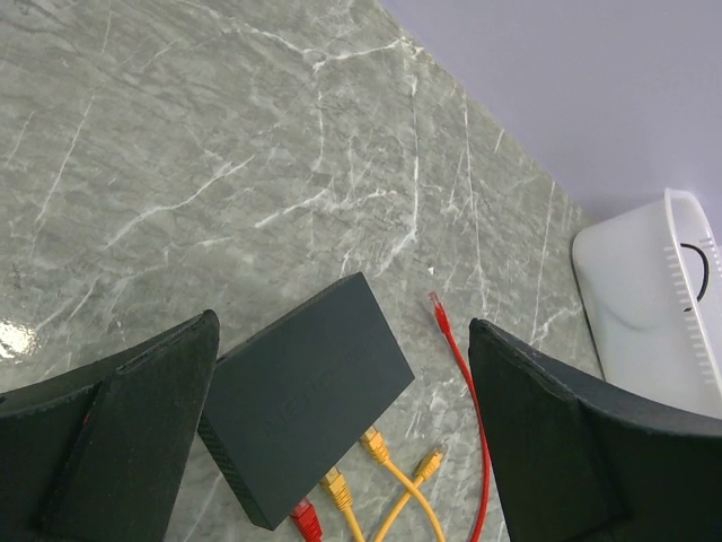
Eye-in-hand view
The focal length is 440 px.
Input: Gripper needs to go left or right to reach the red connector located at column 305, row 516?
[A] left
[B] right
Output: A
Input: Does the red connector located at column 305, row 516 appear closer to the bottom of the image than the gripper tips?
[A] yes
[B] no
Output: A
